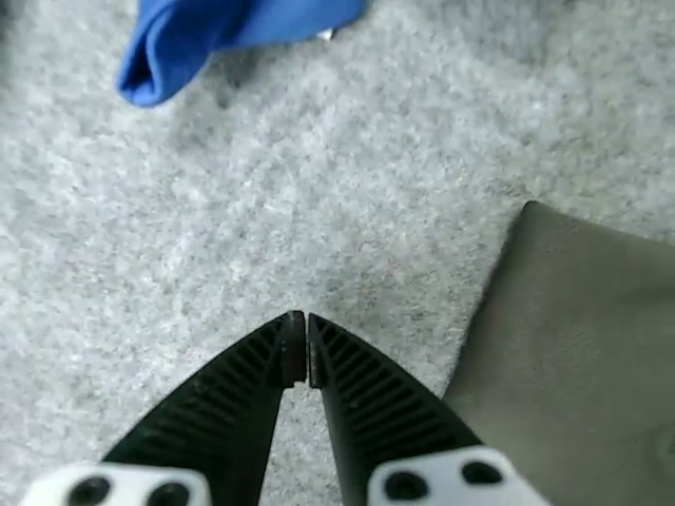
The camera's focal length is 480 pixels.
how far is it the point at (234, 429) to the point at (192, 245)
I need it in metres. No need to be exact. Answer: They're about 0.08 metres apart.
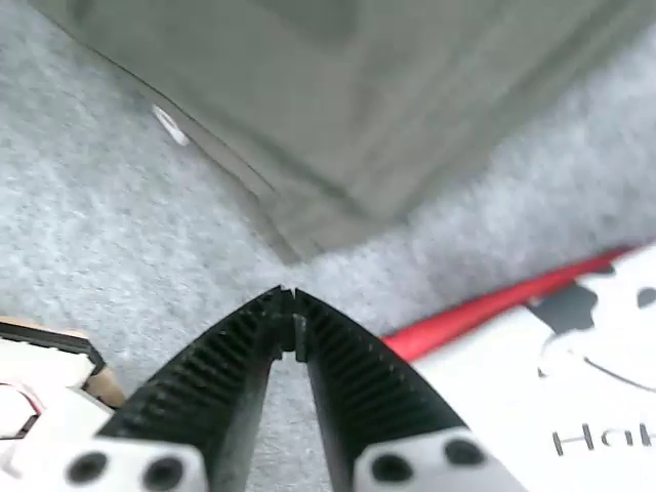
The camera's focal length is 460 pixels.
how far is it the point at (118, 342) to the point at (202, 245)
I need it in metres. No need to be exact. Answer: They're about 0.08 metres apart.
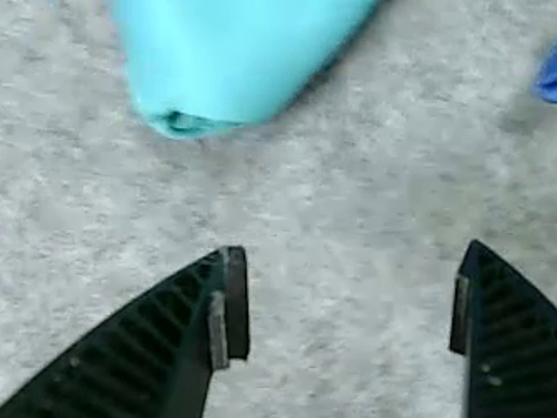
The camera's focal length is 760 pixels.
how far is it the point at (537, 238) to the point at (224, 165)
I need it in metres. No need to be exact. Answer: They're about 0.09 metres apart.
